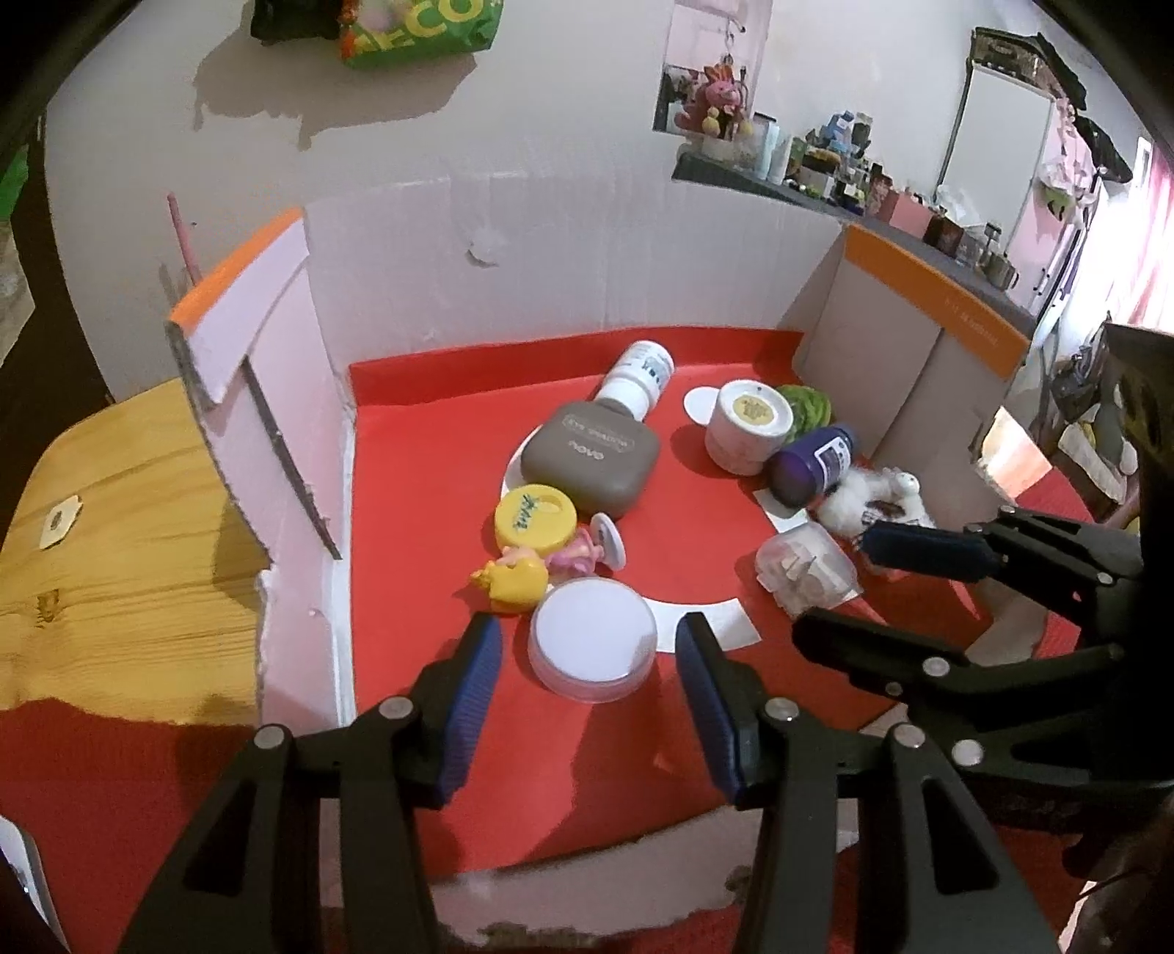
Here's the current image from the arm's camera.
From the gripper camera's point of view, where exactly is the round white-lidded jar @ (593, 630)? Please answer with x, y, z in cm using the axes x right, y down, z forward.

(0.1, 3.6, 13.0)

in camera coordinates (x right, y down, z forward), what is the position of the white bottle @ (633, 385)? use cm.

(2.0, -5.4, 19.4)

